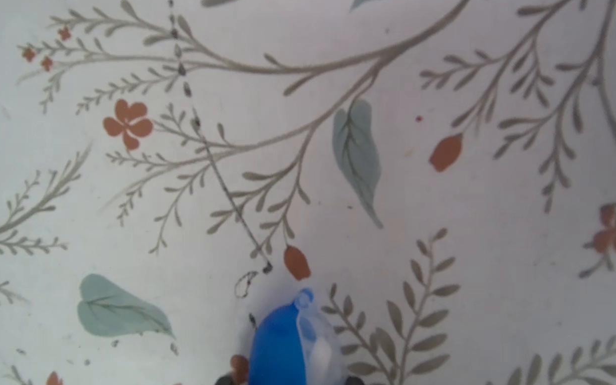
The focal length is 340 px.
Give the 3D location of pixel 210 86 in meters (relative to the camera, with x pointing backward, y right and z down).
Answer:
(-0.099, -0.029, -0.029)

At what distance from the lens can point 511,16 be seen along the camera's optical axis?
9.5 centimetres

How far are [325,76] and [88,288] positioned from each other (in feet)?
0.314

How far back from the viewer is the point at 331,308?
97 millimetres

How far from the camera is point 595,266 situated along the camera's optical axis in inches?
3.69

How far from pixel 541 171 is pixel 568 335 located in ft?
0.139

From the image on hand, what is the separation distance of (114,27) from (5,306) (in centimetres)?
9.2

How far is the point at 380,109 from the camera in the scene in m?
0.097

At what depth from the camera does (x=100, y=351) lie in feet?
0.332

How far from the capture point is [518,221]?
9.5 cm

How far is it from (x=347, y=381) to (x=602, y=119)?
0.308ft

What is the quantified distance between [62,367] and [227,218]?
0.073m

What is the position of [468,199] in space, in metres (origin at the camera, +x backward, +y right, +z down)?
(-0.095, 0.044, 0.002)

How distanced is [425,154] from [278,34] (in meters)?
0.053

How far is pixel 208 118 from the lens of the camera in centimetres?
9.9

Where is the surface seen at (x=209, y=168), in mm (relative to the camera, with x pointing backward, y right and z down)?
(-99, -30, -7)

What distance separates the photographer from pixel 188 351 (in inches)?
3.92

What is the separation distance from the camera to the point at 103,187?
3.97 inches
